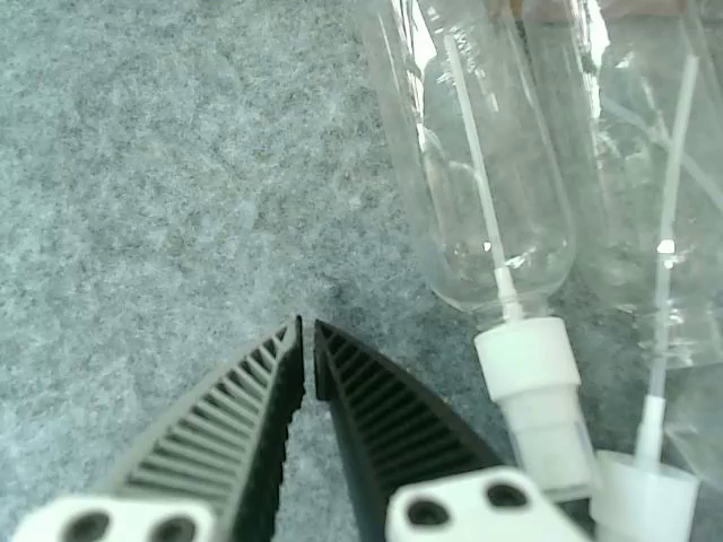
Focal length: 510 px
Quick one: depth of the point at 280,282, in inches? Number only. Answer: 6.6
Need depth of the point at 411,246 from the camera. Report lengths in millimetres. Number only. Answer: 163
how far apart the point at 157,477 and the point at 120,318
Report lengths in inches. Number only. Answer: 4.0
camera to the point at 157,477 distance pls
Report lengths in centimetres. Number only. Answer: 8.4
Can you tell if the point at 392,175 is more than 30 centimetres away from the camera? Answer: No
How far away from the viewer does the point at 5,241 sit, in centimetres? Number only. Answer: 17.7
